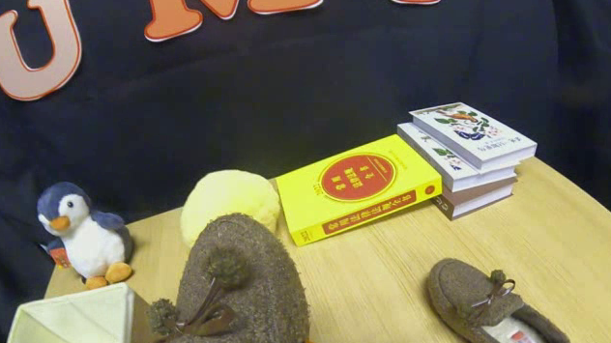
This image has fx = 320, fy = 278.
**Question:** How much distance separates the camera from the spot at (x=62, y=204)? A rough figure will do.
**Answer:** about 41 centimetres

**Question:** Find the depth of the spot at (x=388, y=10). A rough figure will do.
**Answer:** about 61 centimetres

**Question:** How far does the yellow book lie from the point of view of this shot? A rough figure will do. Don't guess: give skip if it isn't shown.
**Answer:** about 52 centimetres

**Question:** What is the distance between the camera and the yellow plush ball? A rough figure will do. Don't guess: give skip if it isn't shown.
**Answer:** about 45 centimetres

